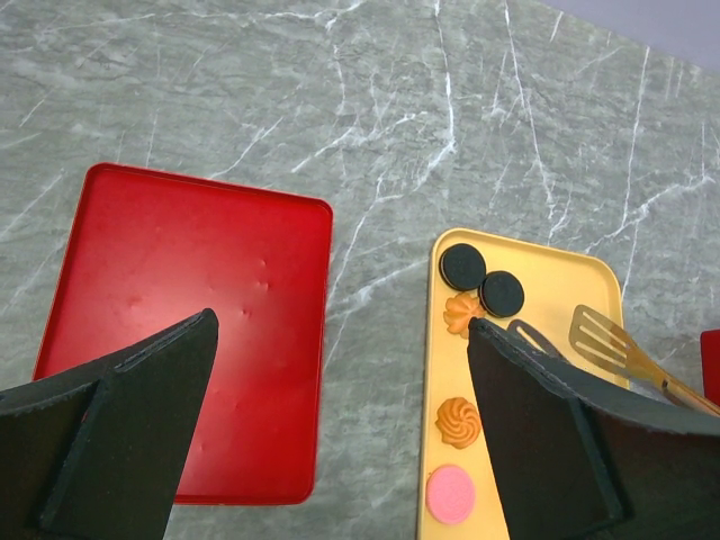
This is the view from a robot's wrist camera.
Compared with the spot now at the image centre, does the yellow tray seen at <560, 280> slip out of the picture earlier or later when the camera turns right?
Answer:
later
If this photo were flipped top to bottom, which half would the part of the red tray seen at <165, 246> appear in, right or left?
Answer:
left
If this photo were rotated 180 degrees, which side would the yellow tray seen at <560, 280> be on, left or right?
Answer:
left
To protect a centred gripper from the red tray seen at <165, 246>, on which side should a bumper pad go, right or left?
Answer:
left
